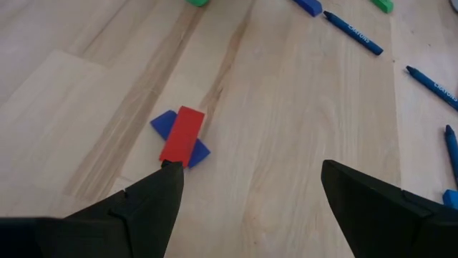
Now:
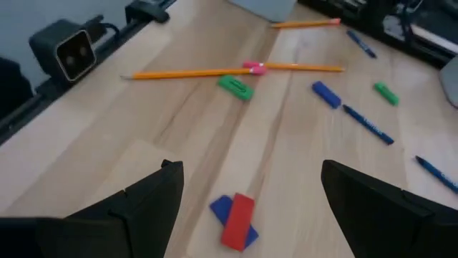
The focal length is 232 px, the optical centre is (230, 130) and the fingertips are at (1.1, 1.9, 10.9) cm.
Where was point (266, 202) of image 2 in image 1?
[222, 117]
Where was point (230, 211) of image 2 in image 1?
[173, 125]
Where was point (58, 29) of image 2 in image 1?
out of view
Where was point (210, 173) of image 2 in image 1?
[152, 87]
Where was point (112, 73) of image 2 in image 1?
out of view
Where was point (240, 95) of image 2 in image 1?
[192, 0]
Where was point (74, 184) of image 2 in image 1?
out of view
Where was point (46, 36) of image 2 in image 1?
out of view
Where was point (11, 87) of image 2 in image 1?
out of view
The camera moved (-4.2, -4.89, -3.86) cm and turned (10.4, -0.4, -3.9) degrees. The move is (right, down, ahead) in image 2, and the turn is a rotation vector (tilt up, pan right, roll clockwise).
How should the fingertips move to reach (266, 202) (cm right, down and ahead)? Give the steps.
In image 1: (222, 117)
Lens distortion: small
Corrected for the turn = (222, 117) rotated by (-10.4, 0.4, 3.9) degrees = (223, 159)
Disparity in x = 223 - 266 = -43 px
Pixels from centre = 223 - 230 = -7 px
Depth = (focal length * move right - pixels from centre * move ahead) / disparity = (232 * (-4.2) - (-7) * (-3.86)) / (-43) = (-974.4 - 27.02) / (-43) = -1001.42 / (-43) = 23.3 cm
Right of the camera = (x - centre x) * depth / focal length = (266 - 230) * 23.3 / 232 = 3.6 cm
Down from the camera = (y - centre y) * depth / focal length = (202 - 130) * 23.3 / 232 = 7.2 cm
Offset = (right, down, depth) - fingertips = (3.6, 7.2, 23.3) - (1.1, 1.9, 10.9) = (2.5, 5.3, 12.4) cm
Is that point where the fingertips would close? no
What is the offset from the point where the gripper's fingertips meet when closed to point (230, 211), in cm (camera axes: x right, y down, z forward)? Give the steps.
In image 1: (173, 125)
Lens distortion: small
Corrected for the turn = (173, 125) rotated by (-10.4, 0.4, 3.9) degrees = (173, 163)
Disparity in x = 173 - 230 = -57 px
Pixels from centre = 173 - 230 = -57 px
Depth = (focal length * move right - pixels from centre * move ahead) / disparity = (232 * (-4.2) - (-57) * (-3.86)) / (-57) = (-974.4 - 220.02) / (-57) = -1194.42 / (-57) = 21.0 cm
Right of the camera = (x - centre x) * depth / focal length = (230 - 230) * 21.0 / 232 = 0.0 cm
Down from the camera = (y - centre y) * depth / focal length = (211 - 130) * 21.0 / 232 = 7.3 cm
Offset = (right, down, depth) - fingertips = (0.0, 7.3, 21.0) - (1.1, 1.9, 10.9) = (-1.1, 5.4, 10.1) cm
Is that point where the fingertips would close? no
